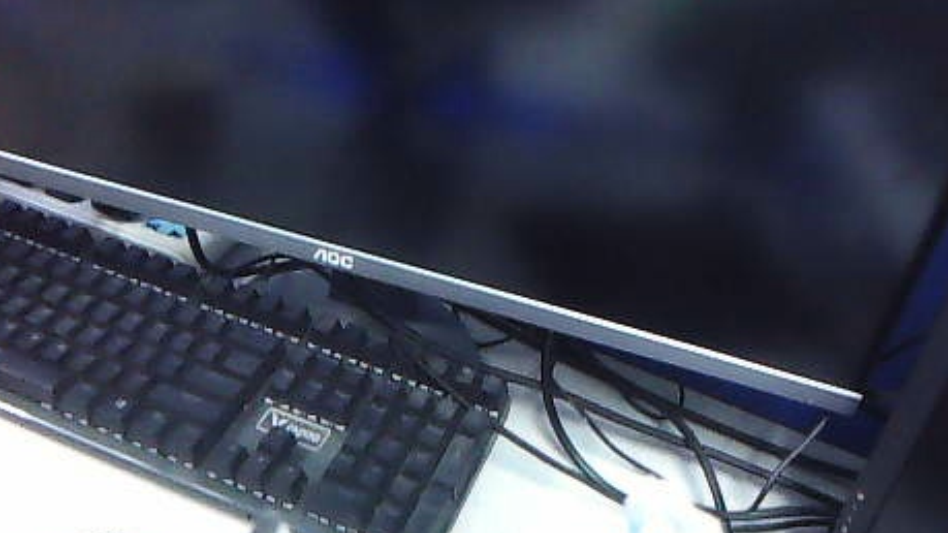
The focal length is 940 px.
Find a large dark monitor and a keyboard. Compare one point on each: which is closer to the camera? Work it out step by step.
Large dark monitor: pixel (608, 3), depth ~ 44.6 cm
Keyboard: pixel (250, 401), depth ~ 57.6 cm
Compare the depths: 44.6 < 57.6
Closer to the camera: large dark monitor
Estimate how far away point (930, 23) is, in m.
0.42
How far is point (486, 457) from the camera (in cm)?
57.9
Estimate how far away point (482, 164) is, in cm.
50.3
